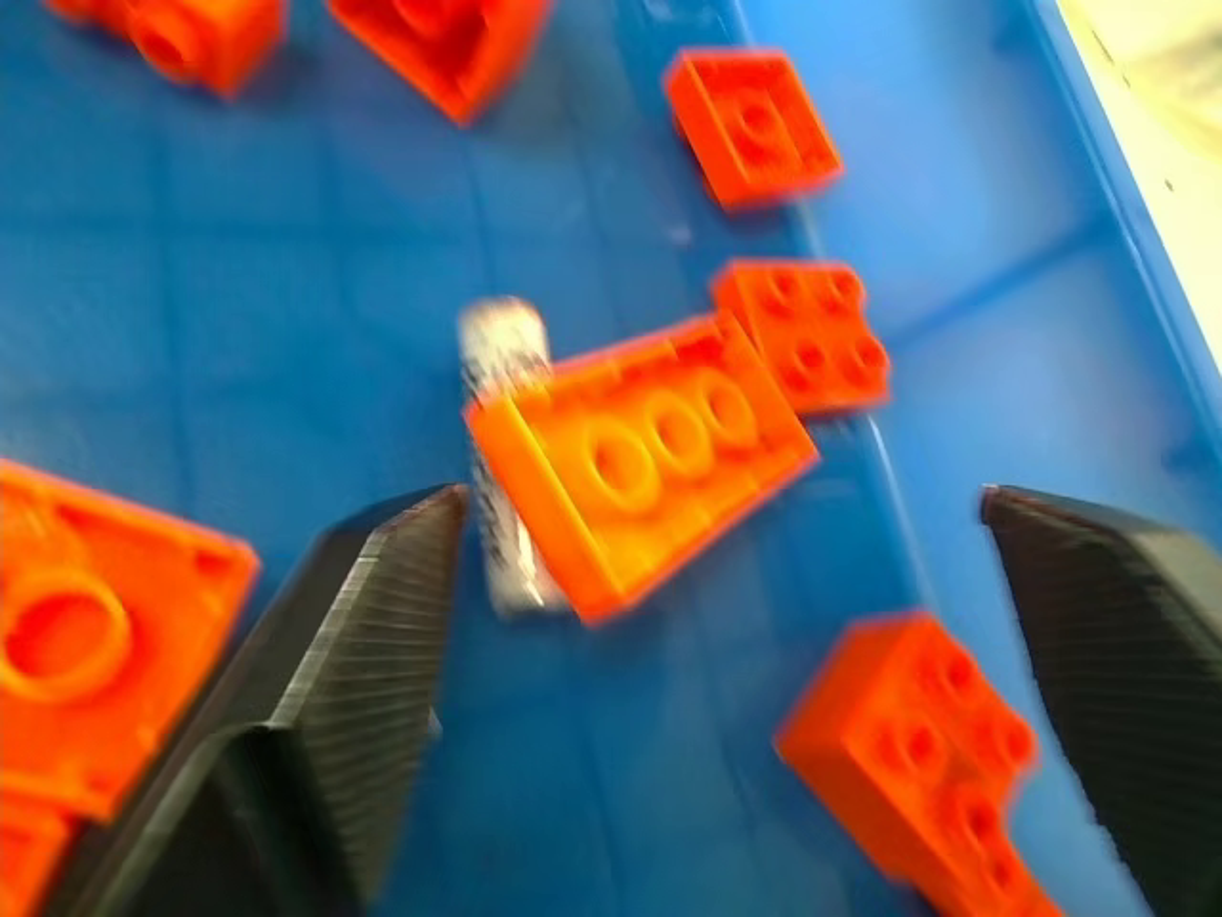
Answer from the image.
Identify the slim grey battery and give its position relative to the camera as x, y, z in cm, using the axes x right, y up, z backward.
-1.5, 1.9, -11.7

